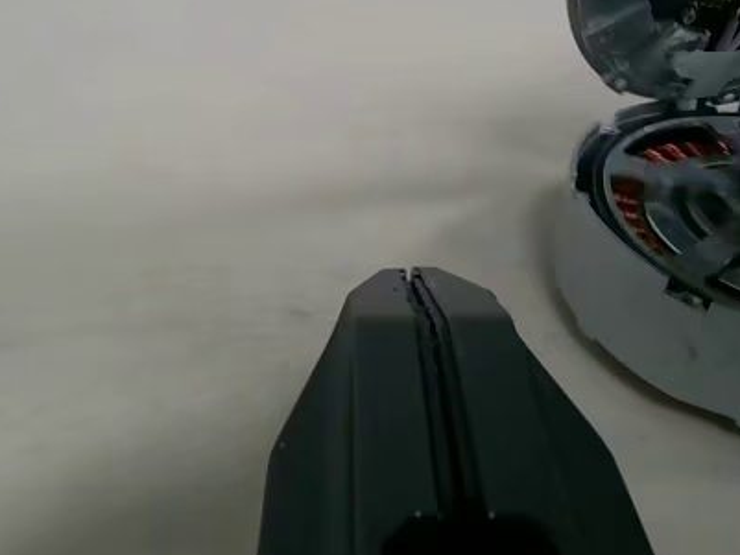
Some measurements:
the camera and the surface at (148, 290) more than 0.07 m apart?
Yes
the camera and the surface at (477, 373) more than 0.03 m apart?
Yes
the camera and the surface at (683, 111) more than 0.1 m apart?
Yes
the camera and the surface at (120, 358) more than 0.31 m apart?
No
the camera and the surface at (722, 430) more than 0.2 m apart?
No
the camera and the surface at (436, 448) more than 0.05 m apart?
Yes
